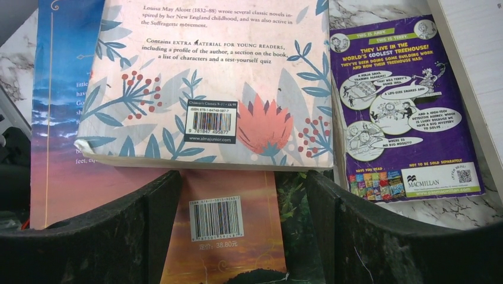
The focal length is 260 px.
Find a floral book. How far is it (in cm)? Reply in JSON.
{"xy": [210, 88], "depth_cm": 13.2}
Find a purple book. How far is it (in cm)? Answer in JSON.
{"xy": [409, 152], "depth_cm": 25.8}
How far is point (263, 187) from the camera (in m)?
0.149
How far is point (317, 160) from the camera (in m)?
0.124
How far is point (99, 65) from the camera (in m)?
0.137
